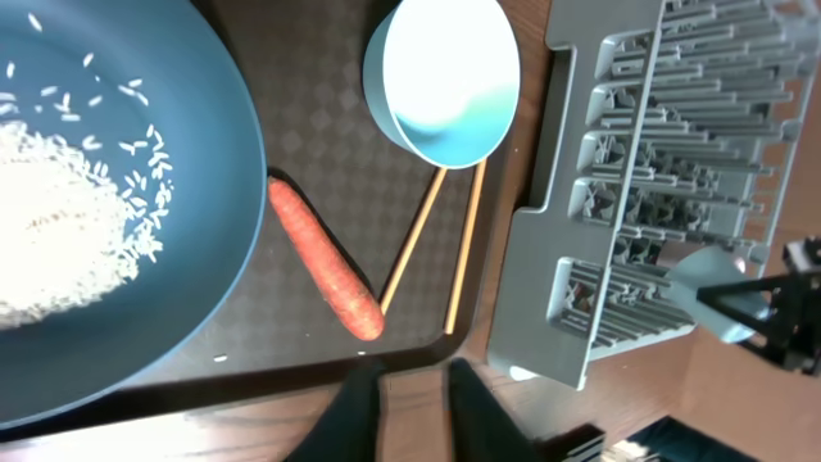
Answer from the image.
Starting at the carrot at (323, 261) in the picture, would you move down or up to reach the pale blue bowl at (443, 80)?
up
Would the gripper's fingertips stop short of the pale blue bowl at (443, 80) on a forward move of 10 cm? Answer yes or no.
yes
Would the gripper fingertips undershoot the carrot at (323, 261) given a forward move of 22 cm? Answer yes or no.
no
Sideways direction to move the gripper toward the pale blue bowl at (443, 80)?
right
Would the fingers be to the right of the carrot at (323, 261) in this picture? Answer yes or no.
yes
